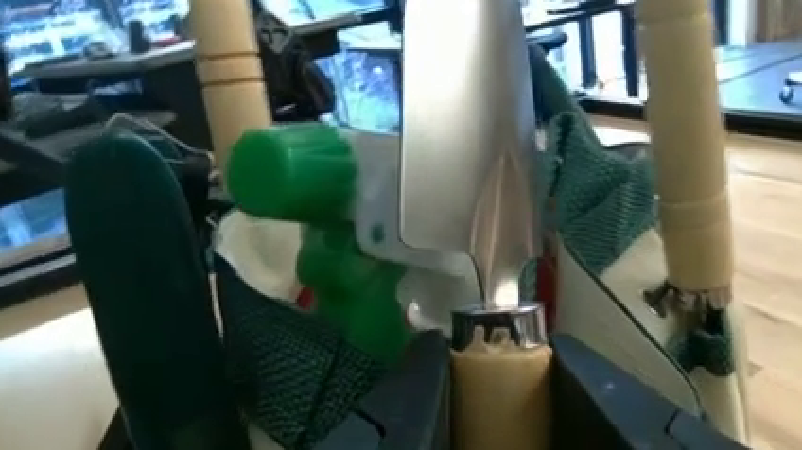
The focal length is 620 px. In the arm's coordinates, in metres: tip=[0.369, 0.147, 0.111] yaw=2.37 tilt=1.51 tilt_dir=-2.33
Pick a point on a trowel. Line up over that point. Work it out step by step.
Trowel: pixel (473, 193)
Spot straight below the gripper: (507, 353)
Error right in the image: about 0.000 m
Error up in the image: about 0.004 m
Image right, in the arm's axes = (cos(yaw), sin(yaw)) = (cos(2.37), sin(2.37)) = (-0.717, 0.697)
Image up, in the arm's axes = (-sin(yaw), cos(yaw)) = (-0.697, -0.717)
Move = error right * image right + error up * image up = 0.000 * (-0.717, 0.697) + 0.004 * (-0.697, -0.717) = (-0.003, -0.003) m
New position = tip + move = (0.369, 0.147) + (-0.003, -0.003) = (0.366, 0.144) m
Distance to move = sqrt((-0.003)^2 + (-0.003)^2) = 0.004 m
Lined up already (within 0.02 m)? 0.004 < 0.02, so yes
